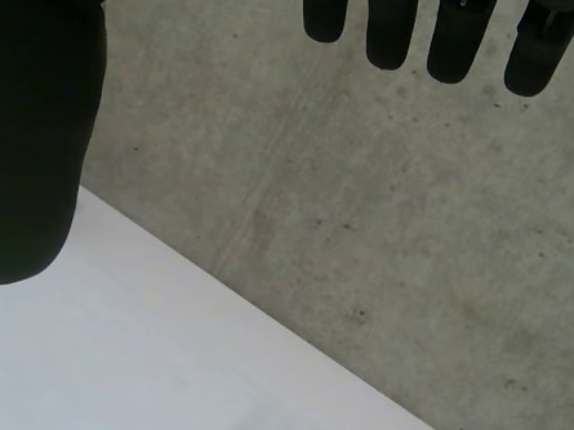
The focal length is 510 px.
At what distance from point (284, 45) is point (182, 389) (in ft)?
1.531

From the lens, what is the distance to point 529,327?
0.605 metres

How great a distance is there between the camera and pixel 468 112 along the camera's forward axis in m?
0.620

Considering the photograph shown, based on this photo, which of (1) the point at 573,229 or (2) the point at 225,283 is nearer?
(1) the point at 573,229

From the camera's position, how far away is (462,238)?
0.629m

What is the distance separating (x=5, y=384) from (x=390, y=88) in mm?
526

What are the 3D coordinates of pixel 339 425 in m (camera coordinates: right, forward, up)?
(0.057, 0.538, -0.228)

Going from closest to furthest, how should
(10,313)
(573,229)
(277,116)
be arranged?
(10,313) < (573,229) < (277,116)

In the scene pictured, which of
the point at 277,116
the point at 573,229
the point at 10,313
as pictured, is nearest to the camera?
the point at 10,313

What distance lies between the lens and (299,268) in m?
0.706

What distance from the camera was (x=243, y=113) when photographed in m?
0.725

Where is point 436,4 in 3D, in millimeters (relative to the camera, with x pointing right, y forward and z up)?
(184, 628, 259)

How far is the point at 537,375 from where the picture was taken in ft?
1.981

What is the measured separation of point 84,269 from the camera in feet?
1.889

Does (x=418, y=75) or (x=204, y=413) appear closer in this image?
(x=204, y=413)

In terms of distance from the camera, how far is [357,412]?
22.95 inches

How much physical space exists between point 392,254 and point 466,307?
0.370ft

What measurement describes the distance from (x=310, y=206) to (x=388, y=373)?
249 millimetres

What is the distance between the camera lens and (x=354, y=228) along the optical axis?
677 mm

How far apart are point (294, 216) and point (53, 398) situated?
1.314 feet

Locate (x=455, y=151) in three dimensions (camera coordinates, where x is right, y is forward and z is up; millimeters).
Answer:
(209, 627, 79)

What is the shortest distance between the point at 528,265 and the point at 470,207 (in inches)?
3.84

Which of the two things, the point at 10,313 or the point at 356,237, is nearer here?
the point at 10,313
